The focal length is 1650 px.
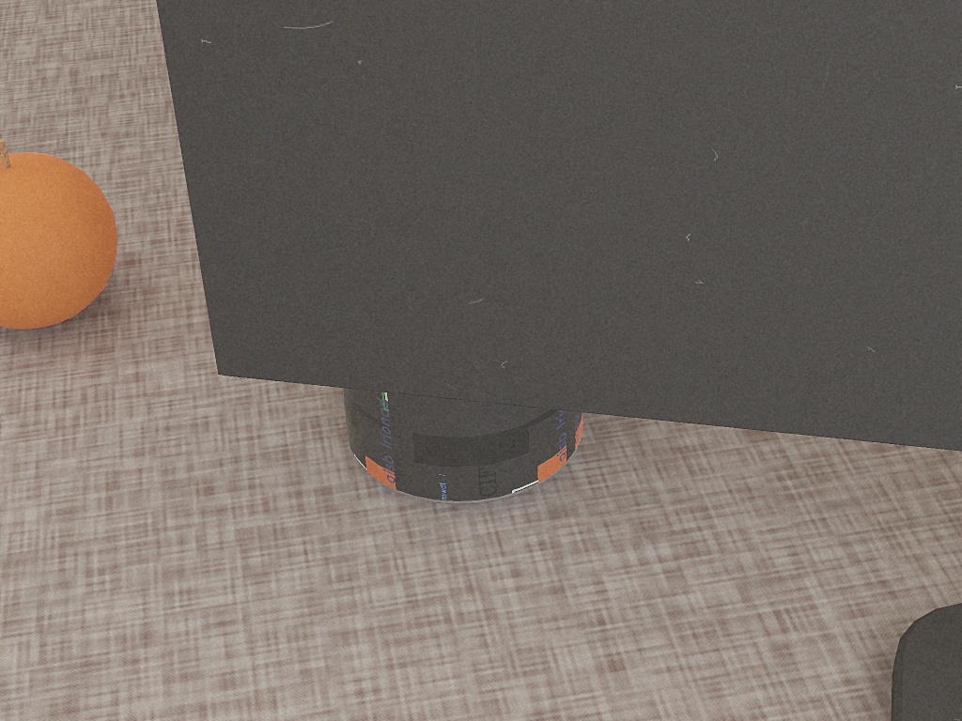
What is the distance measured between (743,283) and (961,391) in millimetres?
45

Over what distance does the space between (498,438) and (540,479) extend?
2.5 cm

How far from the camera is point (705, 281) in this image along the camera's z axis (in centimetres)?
29.7

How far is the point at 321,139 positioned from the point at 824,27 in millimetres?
91

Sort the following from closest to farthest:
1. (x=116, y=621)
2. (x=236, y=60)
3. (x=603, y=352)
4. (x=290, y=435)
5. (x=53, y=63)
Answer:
(x=236, y=60)
(x=603, y=352)
(x=116, y=621)
(x=290, y=435)
(x=53, y=63)

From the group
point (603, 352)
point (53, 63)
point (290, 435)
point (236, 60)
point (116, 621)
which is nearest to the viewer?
point (236, 60)

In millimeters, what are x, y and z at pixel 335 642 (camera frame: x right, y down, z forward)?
(-40, 77, 453)

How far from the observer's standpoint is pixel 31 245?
21.43 inches

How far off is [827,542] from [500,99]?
237 millimetres

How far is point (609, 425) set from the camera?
1.721 feet

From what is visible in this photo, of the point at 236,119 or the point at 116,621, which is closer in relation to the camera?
the point at 236,119

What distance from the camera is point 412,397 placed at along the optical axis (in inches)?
18.53

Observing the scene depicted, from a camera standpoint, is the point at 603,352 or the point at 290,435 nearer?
the point at 603,352

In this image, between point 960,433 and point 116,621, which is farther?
point 116,621

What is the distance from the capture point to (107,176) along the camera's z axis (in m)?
0.67

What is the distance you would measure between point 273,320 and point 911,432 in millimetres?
124

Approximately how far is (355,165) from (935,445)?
4.69 inches

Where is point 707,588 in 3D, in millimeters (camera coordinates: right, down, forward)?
(64, 64, 464)

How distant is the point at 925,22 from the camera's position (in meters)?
0.26

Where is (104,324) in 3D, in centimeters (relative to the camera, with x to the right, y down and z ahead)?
(-13.2, -1.3, 58.2)

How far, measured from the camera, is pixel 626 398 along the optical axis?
0.32 meters

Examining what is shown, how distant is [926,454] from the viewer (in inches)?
19.97

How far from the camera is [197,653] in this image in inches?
17.78
